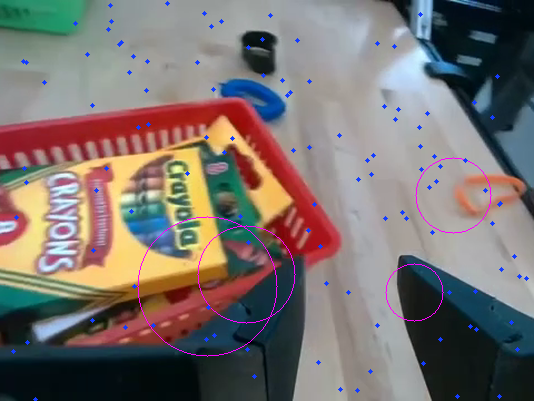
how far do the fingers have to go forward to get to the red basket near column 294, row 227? Ignoring sideways offset, the red basket near column 294, row 227 is ahead of the fingertips along the tool axis by 2.7 in.
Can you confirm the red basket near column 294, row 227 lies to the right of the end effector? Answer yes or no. No.
